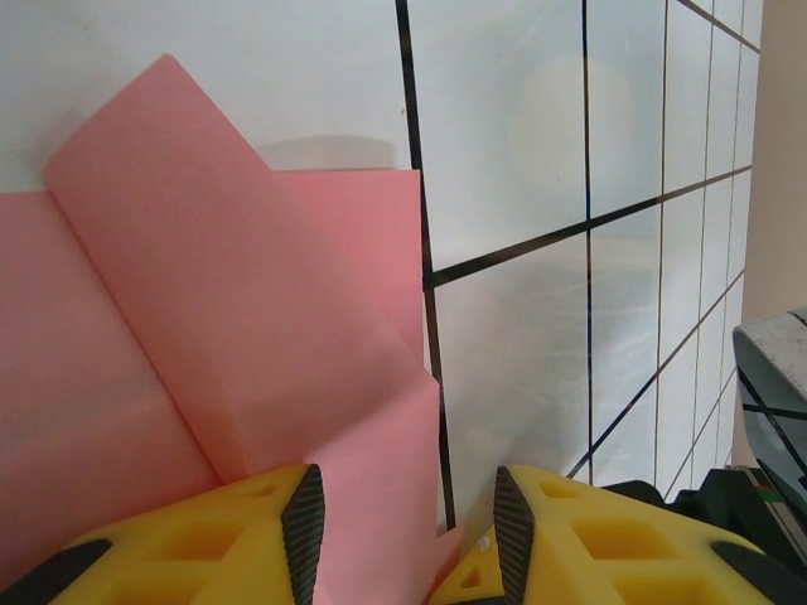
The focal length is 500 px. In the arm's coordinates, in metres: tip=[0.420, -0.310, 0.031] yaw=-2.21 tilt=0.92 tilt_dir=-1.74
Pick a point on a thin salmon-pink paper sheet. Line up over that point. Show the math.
Thin salmon-pink paper sheet: at (281, 364)
Going straight down, the gripper lands at: (344, 462)
Gap right in the image ≈ -0.015 m
Gap up in the image ≈ 0.024 m
Image right, in the arm's axes = (cos(yaw), sin(yaw)) = (cos(-2.21), sin(-2.21)) = (-0.597, -0.803)
Image up, in the arm's axes = (-sin(yaw), cos(yaw)) = (0.803, -0.597)
Move = gap right × image right + gap up × image up = -0.015 × (-0.597, -0.803) + 0.024 × (0.803, -0.597) = (0.028, -0.002) m
New position = tip + move = (0.420, -0.310) + (0.028, -0.002) = (0.448, -0.312) m
Length of the move = √(0.028² + (-0.002)²) = 0.028 m
Lined up to begin with (within 0.02 m)? 0.028 ≥ 0.02, so no
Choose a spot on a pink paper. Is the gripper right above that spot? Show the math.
Pink paper: at (98, 450)
Going straight down, the gripper lands at: (344, 462)
Gap right in the image ≈ -0.045 m
Gap up in the image ≈ 0.015 m
Image right, in the arm's axes = (cos(yaw), sin(yaw)) = (cos(-2.21), sin(-2.21)) = (-0.597, -0.803)
Image up, in the arm's axes = (-sin(yaw), cos(yaw)) = (0.803, -0.597)
Move = gap right × image right + gap up × image up = -0.045 × (-0.597, -0.803) + 0.015 × (0.803, -0.597) = (0.039, 0.027) m
New position = tip + move = (0.420, -0.310) + (0.039, 0.027) = (0.459, -0.283) m
Length of the move = √(0.039² + 0.027²) = 0.047 m
Lined up (within 0.02 m)? 0.047 ≥ 0.02, so no
